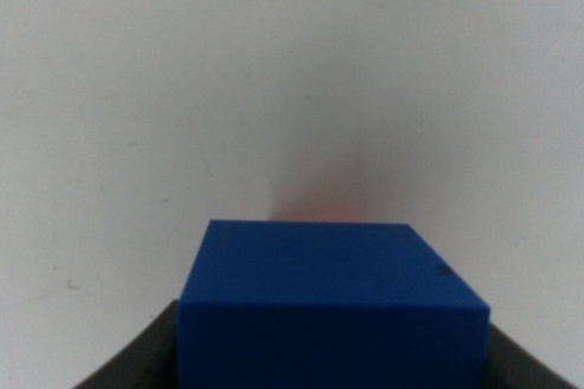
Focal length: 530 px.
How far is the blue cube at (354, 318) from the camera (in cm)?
10.4
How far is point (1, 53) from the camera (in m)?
0.247
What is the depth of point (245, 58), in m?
0.250
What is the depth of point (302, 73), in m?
0.251
